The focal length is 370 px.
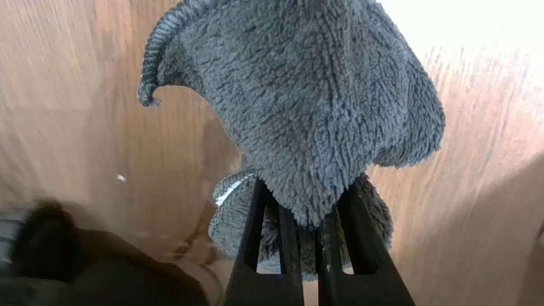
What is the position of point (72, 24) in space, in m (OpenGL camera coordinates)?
(-0.221, 0.142, -0.408)

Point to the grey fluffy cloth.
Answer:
(305, 92)

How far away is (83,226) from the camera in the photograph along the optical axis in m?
0.53

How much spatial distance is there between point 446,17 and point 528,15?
9.0 centimetres

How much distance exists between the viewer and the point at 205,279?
568 millimetres

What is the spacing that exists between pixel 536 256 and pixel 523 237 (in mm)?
50

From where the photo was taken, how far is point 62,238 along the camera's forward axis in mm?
501

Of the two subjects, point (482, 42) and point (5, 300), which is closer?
point (5, 300)

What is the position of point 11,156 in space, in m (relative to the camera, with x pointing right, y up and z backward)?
(-0.345, -0.004, -0.480)

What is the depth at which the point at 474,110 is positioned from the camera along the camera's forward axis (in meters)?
0.45

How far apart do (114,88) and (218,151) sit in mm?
144

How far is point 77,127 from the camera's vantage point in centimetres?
46.1

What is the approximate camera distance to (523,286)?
577 mm

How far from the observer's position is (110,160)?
0.48m

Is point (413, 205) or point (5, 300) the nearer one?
point (5, 300)

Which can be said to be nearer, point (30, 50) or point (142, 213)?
point (30, 50)

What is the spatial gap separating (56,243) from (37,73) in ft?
0.73

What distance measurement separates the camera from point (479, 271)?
56.5 cm
